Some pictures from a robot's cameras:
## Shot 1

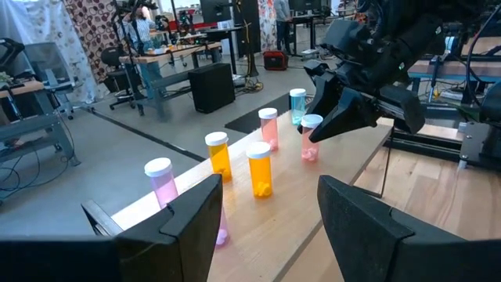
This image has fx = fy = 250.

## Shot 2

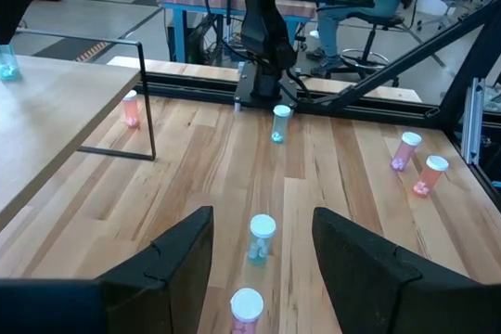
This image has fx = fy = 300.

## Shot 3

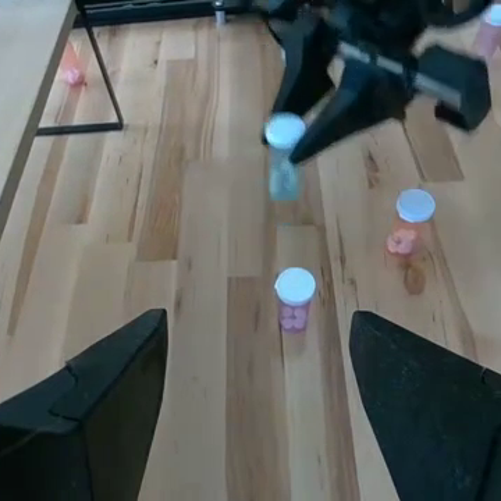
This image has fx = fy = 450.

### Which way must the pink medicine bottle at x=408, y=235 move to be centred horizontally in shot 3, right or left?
left

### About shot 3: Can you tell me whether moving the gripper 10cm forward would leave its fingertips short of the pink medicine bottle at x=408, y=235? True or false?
true

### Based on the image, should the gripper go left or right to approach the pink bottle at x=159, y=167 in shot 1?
left

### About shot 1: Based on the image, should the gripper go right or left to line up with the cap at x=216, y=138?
left

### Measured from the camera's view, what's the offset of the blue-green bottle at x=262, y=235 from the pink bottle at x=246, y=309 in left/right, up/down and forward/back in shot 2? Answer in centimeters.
1.8cm to the right, 4.6cm up, 6.2cm forward

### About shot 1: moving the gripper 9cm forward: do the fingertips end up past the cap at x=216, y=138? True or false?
false

